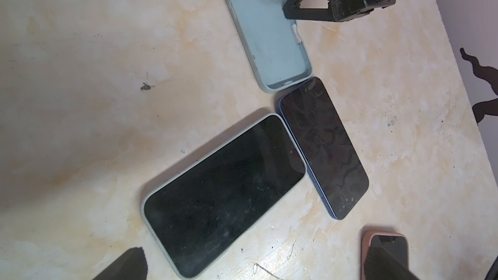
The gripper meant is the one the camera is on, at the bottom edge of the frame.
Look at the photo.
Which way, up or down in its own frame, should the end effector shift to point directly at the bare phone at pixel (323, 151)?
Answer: Down.
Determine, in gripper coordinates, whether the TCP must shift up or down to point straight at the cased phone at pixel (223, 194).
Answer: Down.
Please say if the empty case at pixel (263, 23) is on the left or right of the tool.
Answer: Right.
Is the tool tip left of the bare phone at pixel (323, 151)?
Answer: Yep.
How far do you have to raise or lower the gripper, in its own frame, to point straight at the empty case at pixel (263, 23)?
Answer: Up: 7.1 cm.
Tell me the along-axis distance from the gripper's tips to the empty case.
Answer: Approximately 22.2 cm.
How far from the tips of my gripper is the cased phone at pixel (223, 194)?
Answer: Approximately 11.2 cm.
